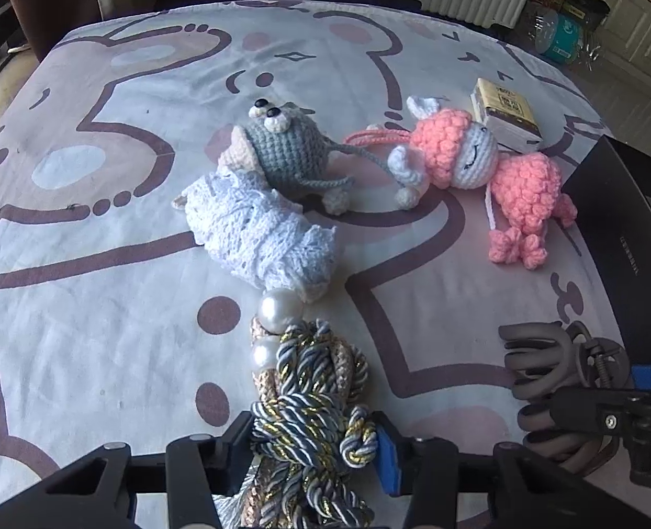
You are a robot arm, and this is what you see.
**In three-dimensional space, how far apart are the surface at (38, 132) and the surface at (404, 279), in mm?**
312

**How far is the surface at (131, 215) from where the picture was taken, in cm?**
20.9

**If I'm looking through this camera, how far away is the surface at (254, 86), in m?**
0.292

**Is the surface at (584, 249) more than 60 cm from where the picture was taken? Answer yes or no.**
No

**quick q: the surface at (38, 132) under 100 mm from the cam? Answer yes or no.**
No

